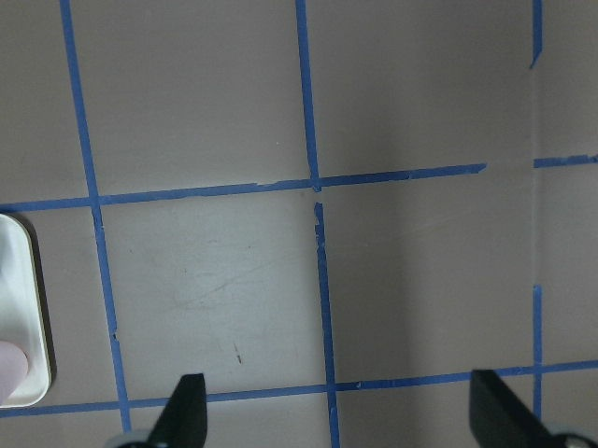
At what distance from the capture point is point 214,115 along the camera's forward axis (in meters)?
0.46

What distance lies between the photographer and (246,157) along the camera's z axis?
1.521 ft

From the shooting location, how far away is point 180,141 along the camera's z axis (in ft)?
1.51

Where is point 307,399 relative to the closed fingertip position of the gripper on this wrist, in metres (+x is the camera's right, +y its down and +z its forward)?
(-0.005, 0.146, 0.345)

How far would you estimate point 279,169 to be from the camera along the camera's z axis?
46.6 centimetres

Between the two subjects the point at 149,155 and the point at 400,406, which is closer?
the point at 149,155

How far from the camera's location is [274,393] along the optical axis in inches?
19.81

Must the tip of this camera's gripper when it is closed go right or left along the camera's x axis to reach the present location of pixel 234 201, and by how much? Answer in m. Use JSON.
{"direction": "left", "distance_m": 0.086}

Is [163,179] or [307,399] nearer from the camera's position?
[163,179]

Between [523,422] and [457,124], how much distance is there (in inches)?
15.72

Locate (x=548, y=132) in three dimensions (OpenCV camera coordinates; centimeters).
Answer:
(26.6, -10.1, 46.5)

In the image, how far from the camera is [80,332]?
1.605ft

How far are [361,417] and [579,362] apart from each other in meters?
0.26

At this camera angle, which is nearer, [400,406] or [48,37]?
[48,37]

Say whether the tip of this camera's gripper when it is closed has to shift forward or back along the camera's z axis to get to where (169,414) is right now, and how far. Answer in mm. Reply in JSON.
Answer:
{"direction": "back", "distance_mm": 41}

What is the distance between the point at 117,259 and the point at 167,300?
2.80 inches

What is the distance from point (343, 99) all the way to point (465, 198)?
6.74 inches

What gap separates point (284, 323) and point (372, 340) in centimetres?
10.2

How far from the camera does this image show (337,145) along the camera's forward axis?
46.3 centimetres

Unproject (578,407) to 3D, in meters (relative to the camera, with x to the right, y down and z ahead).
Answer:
(0.329, 0.216, 0.512)

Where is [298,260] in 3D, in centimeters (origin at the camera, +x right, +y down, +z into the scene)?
(-0.3, 3.9, 48.1)

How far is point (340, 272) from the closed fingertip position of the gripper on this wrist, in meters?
0.33

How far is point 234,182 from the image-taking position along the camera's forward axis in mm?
467

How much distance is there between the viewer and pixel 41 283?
48.0 cm

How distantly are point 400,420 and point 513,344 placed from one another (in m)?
0.16
